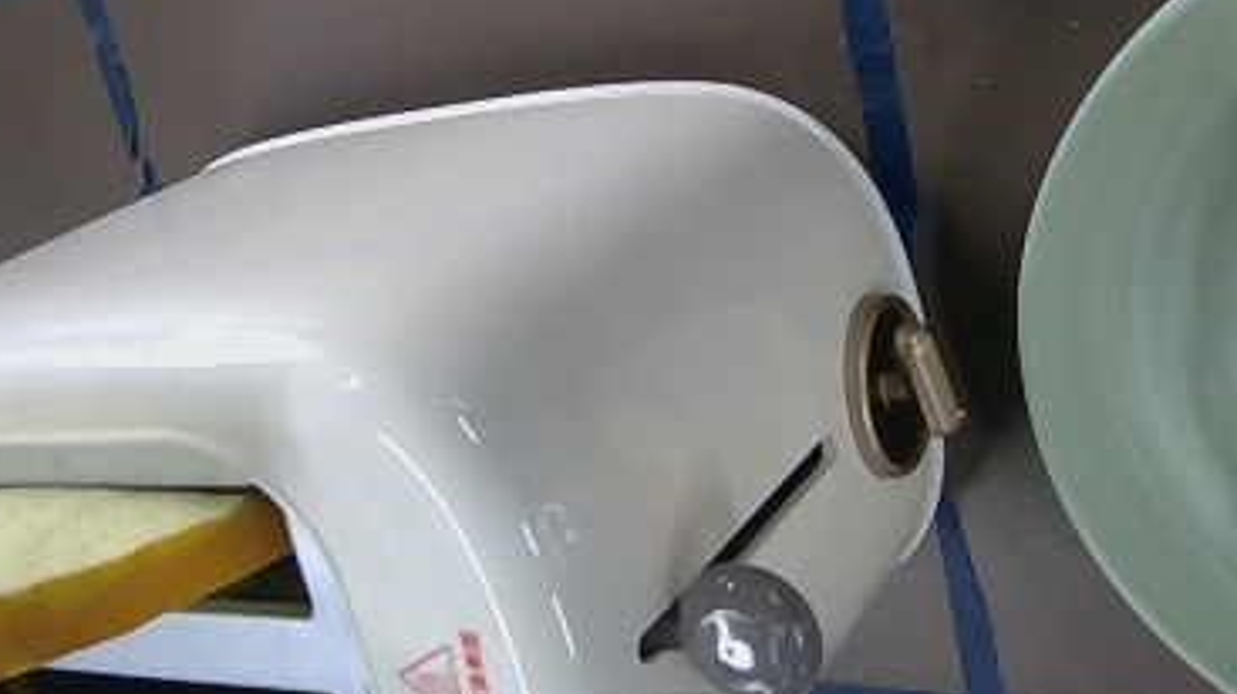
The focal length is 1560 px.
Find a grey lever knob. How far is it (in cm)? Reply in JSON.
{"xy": [753, 638], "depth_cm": 25.1}
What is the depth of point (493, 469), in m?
0.25
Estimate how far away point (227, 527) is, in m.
0.27
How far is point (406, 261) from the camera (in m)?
0.28
